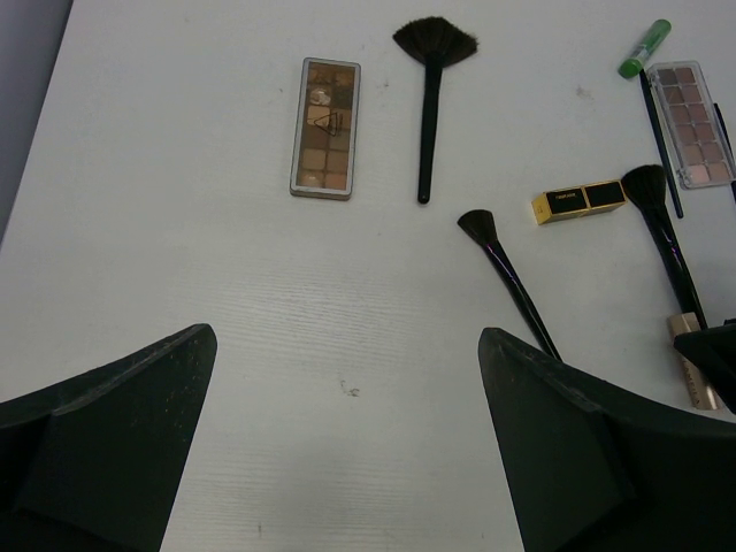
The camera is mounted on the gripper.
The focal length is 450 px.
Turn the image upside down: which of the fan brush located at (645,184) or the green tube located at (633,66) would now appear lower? the green tube
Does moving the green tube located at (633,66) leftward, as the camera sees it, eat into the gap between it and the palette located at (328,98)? yes
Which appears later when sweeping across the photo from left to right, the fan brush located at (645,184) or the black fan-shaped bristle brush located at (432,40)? the fan brush
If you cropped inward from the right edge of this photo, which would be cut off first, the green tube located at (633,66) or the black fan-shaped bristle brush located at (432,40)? the green tube
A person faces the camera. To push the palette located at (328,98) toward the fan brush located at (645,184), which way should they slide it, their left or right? left
